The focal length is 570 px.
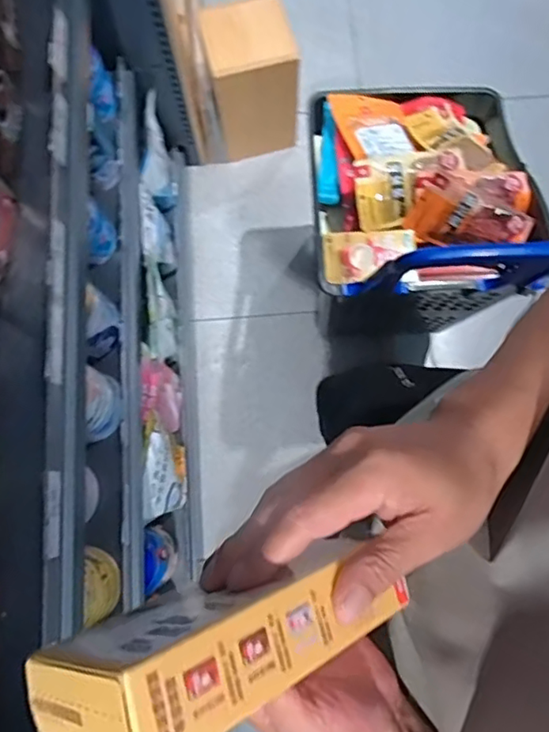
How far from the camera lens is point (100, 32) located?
1028mm

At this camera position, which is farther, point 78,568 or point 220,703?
point 78,568

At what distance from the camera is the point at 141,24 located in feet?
3.504

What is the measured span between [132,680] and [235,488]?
123.5 cm

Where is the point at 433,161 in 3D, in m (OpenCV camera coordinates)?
(0.270, -0.347, 0.946)

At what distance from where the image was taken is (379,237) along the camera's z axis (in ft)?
3.156

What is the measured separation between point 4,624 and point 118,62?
3.254 ft

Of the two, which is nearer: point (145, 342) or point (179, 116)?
point (145, 342)

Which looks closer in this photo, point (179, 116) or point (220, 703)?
point (220, 703)

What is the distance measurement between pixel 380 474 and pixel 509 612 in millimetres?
121

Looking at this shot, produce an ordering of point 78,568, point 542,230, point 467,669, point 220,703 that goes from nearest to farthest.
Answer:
point 220,703 < point 467,669 < point 78,568 < point 542,230

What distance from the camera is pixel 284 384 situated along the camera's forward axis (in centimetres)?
148.4

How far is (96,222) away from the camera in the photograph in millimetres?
1016

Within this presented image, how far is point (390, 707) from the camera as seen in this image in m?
0.344

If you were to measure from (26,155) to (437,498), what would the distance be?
0.774 m

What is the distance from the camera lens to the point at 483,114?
3.657 ft

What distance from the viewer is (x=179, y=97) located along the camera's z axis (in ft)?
4.259

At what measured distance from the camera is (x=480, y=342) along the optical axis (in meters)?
1.410

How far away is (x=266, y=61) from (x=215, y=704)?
1.371 m

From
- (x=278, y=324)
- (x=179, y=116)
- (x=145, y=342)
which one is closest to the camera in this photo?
(x=145, y=342)

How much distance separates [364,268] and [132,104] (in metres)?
0.614

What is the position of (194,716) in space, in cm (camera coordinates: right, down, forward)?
(-2.9, 12.6, 21.1)

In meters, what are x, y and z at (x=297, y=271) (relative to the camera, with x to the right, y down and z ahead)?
(0.065, -0.260, 1.559)
